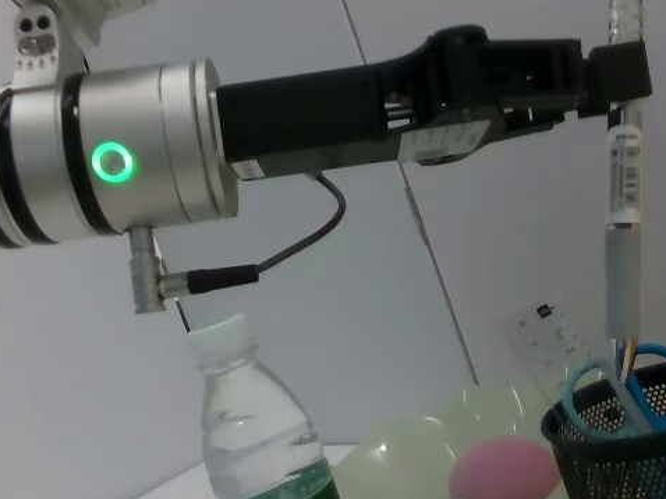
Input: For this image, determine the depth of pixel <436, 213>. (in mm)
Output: About 631 mm.
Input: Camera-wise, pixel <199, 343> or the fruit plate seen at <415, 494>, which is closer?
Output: Going with pixel <199, 343>.
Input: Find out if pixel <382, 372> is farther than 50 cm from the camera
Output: yes
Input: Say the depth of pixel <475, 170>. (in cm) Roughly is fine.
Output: I'd say 59 cm.
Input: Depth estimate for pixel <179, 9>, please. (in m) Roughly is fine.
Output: 0.80 m.
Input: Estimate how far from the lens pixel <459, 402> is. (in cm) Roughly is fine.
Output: The depth is 60 cm.
